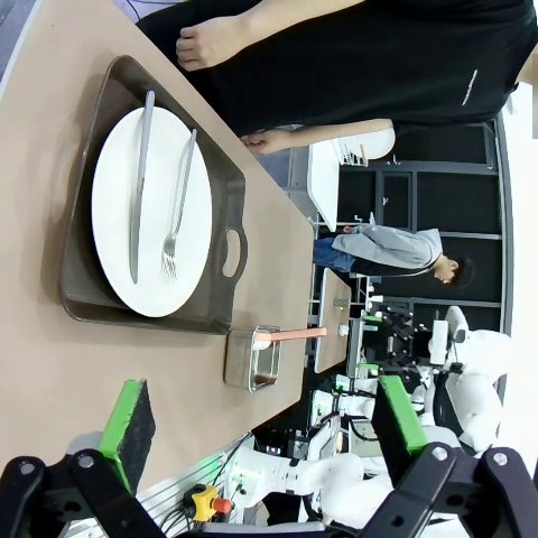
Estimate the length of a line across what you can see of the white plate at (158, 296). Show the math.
Actual span: about 24.0 cm
Edge pixels: (151, 118), (151, 316)
Span in the image = 316 - 118 = 198 px
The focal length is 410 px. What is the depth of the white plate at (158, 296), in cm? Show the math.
Depth = focal length * actual span / span in the image = 410 * 24.0 / 198 = 49.7 cm
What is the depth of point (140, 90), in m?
0.431
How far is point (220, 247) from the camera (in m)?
0.684
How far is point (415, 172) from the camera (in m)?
4.326
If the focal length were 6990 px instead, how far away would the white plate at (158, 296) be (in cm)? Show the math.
Depth = focal length * actual span / span in the image = 6990 * 24.0 / 198 = 847.3 cm
